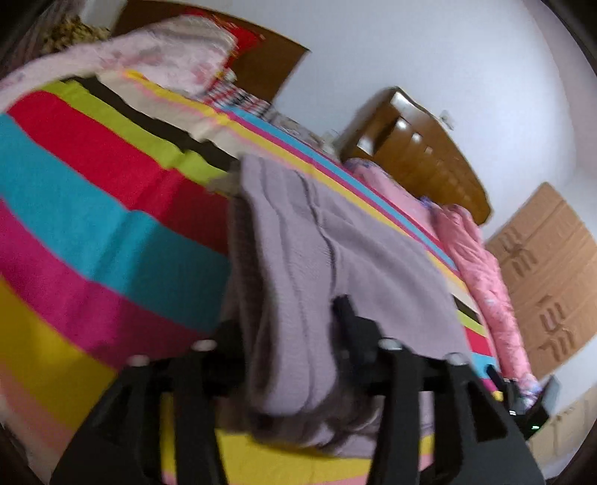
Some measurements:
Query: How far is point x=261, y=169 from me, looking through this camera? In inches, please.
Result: 6.1
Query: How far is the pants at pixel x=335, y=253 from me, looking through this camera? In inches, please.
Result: 5.3
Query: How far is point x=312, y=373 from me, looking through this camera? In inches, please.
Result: 3.0
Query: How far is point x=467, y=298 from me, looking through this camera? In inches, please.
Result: 21.0
